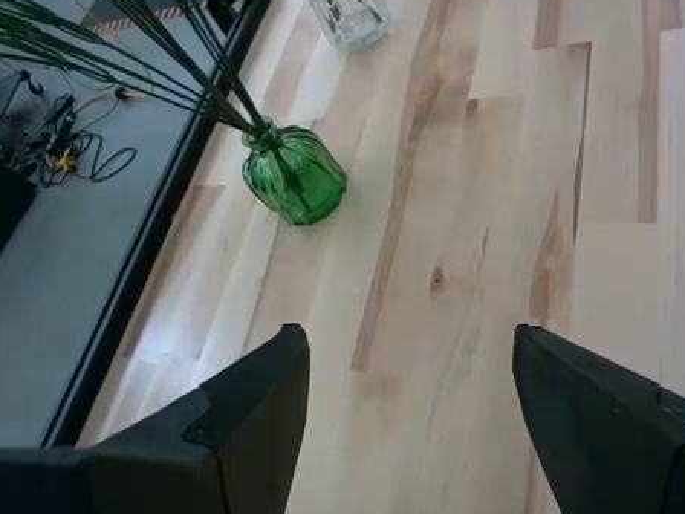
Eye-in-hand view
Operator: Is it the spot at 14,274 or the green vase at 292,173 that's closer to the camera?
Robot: The green vase at 292,173.
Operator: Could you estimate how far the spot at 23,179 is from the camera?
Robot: 2.47 metres.
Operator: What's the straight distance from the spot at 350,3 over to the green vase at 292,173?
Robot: 0.19 metres.
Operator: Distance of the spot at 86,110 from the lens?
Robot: 2.67 metres.
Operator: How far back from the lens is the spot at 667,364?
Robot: 0.24 metres.
